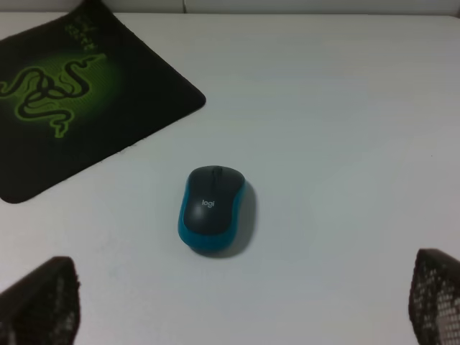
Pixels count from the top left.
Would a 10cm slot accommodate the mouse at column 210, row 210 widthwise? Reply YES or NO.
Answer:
YES
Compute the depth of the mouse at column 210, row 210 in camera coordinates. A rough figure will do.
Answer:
0.39m
